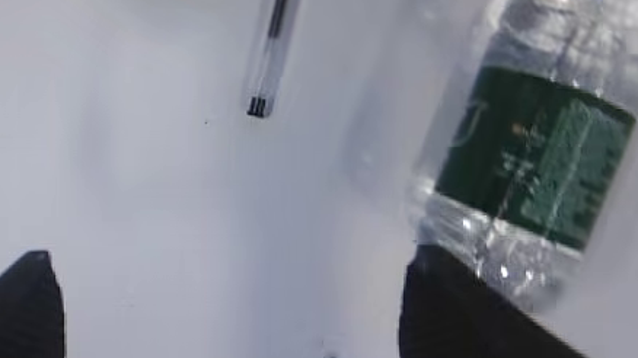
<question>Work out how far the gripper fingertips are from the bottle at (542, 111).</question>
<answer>183 millimeters</answer>
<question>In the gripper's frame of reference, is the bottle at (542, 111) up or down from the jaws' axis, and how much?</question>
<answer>down 32 millimeters</answer>
